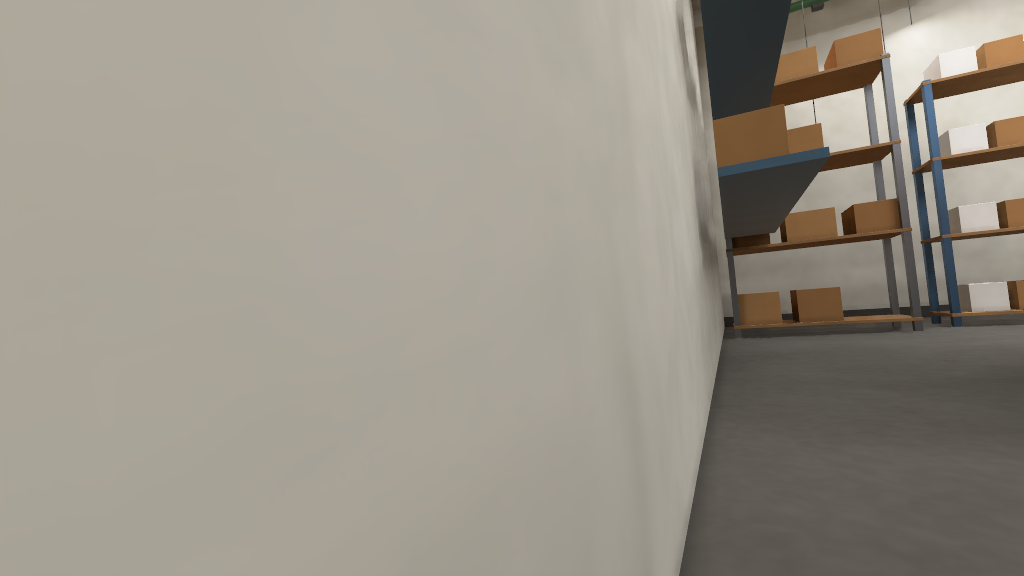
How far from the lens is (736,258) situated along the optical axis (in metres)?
5.36

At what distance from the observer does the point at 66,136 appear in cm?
7.8

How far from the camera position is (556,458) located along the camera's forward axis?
0.27 m

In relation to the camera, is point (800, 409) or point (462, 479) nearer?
point (462, 479)

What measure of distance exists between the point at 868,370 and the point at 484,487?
8.058 feet

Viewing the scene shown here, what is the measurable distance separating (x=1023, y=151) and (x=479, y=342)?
5323 mm

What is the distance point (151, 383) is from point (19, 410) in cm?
1.8

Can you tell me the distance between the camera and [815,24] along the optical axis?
16.536 feet

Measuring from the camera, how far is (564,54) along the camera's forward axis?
35.7cm

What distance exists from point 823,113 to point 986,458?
5.29 m

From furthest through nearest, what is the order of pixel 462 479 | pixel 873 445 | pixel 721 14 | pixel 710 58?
pixel 710 58 → pixel 721 14 → pixel 873 445 → pixel 462 479

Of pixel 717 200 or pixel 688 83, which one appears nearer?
pixel 688 83

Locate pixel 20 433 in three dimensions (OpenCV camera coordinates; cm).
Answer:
(-7.7, 2.3, 7.0)

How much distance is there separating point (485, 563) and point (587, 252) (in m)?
0.24

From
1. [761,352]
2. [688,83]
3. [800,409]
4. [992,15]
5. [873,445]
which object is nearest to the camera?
[873,445]

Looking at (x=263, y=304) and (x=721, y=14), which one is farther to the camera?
(x=721, y=14)

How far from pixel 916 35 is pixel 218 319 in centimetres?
679.8

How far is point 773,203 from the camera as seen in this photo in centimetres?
259.0

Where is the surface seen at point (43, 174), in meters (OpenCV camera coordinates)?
(-0.079, -0.019, 0.075)

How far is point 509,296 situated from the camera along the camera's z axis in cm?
22.9

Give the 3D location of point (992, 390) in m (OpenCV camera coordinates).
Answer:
(1.623, 0.346, 1.498)

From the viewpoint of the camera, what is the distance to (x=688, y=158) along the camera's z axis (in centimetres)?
178.7

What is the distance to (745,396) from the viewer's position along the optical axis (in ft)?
5.53
